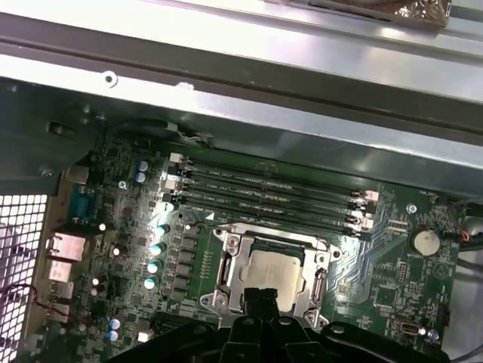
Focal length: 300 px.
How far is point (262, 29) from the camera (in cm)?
26.4
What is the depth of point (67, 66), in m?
0.089
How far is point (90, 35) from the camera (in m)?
0.088
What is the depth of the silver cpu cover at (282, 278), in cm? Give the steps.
True size ≈ 8.2 cm
Opposite edges: (219, 267), (324, 286)
Size in the image = sqrt((324 - 219)^2 + (286 - 267)^2) = 107 px
Depth = focal length * true size / size in the image = 300 * 8.2 / 107 = 23.0 cm
